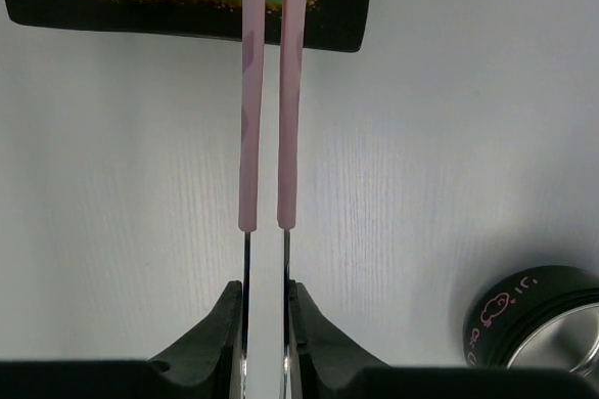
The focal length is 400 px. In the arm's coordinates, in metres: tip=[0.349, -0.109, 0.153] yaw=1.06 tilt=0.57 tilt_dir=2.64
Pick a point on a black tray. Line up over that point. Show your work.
Black tray: pixel (336, 18)
Going straight down, the gripper lands at: (273, 207)
Offset right in the image ≈ 0.035 m
Offset up in the image ≈ 0.116 m
Image right, in the arm's axes = (cos(yaw), sin(yaw)) = (cos(1.06), sin(1.06)) = (0.489, 0.872)
Image up, in the arm's axes = (-sin(yaw), cos(yaw)) = (-0.872, 0.489)
Move = offset right · image right + offset up · image up = 0.035 · (0.489, 0.872) + 0.116 · (-0.872, 0.489) = (-0.084, 0.087) m
New position = tip + move = (0.349, -0.109) + (-0.084, 0.087) = (0.265, -0.022) m
Length of the move = √((-0.084)² + 0.087²) = 0.121 m
Lined up before moving (within 0.02 m)? 0.121 ≥ 0.02, so no
